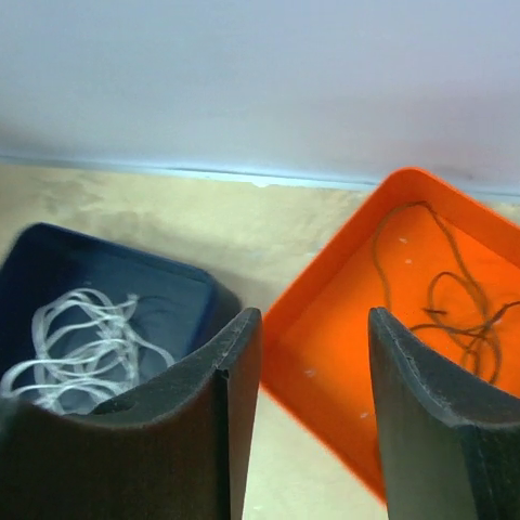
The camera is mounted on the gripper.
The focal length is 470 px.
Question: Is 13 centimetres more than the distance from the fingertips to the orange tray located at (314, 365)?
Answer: nope

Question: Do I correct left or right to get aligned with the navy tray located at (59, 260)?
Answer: left

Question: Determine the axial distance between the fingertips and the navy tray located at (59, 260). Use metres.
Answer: 0.179

